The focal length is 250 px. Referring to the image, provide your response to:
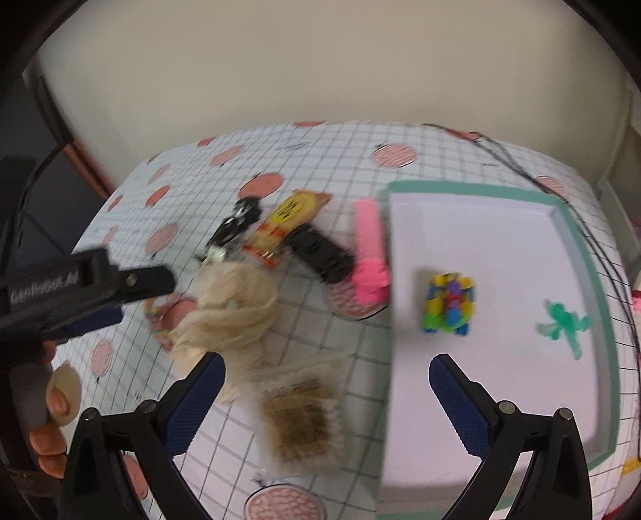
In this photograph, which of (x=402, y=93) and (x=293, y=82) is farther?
(x=293, y=82)

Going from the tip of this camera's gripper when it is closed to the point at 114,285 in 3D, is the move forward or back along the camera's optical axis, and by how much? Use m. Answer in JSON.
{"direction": "back", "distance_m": 0.052}

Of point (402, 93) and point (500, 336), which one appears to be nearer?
point (500, 336)

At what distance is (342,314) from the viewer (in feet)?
0.677

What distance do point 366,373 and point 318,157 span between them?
0.308m

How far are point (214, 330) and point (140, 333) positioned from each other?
164mm

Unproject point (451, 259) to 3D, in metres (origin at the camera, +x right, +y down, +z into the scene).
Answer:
(0.117, -0.021, 0.207)

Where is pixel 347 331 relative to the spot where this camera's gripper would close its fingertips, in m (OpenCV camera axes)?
(0.018, 0.003, 0.069)

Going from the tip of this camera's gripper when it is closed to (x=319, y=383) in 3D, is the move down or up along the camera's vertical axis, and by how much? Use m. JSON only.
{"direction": "down", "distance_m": 0.031}

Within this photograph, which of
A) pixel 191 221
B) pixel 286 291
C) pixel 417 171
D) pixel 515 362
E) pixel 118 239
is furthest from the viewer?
pixel 118 239

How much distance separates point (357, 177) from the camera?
296 mm

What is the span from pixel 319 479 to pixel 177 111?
86.1 cm

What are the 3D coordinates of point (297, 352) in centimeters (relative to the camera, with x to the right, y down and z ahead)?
(-2.2, 5.8, 19.7)

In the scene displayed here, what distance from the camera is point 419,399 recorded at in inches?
6.19

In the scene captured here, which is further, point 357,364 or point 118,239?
point 118,239

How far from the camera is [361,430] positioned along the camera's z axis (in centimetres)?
15.6

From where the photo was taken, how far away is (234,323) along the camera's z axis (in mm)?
177

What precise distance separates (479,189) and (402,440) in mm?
253

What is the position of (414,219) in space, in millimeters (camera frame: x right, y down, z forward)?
(92, -65, 238)

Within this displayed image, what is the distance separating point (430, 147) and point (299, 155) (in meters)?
0.204

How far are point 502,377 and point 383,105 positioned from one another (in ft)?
1.569

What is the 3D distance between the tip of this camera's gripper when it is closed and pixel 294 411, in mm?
56

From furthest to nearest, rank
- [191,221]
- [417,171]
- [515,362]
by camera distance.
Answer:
1. [191,221]
2. [417,171]
3. [515,362]

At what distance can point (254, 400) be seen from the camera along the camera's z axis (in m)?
0.156

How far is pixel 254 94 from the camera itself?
427 millimetres

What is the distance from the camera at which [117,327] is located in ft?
0.847

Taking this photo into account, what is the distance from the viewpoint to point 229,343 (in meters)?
0.175
